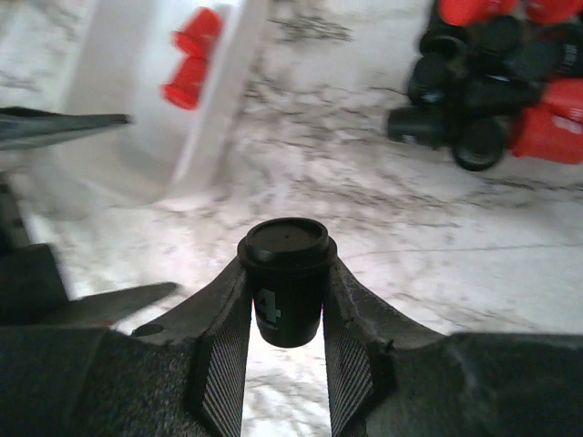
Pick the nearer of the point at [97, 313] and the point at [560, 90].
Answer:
the point at [97, 313]
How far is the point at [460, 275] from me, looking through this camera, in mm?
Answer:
about 267 millimeters
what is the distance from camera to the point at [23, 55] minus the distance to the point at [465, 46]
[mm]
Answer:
about 211 millimeters
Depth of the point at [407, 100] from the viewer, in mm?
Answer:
about 285 millimeters
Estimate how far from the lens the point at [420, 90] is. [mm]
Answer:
about 250 millimeters
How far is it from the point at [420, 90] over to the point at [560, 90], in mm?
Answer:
about 87 millimeters
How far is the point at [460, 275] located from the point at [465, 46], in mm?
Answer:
about 163 millimeters
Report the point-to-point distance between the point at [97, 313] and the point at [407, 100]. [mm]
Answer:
about 260 millimeters
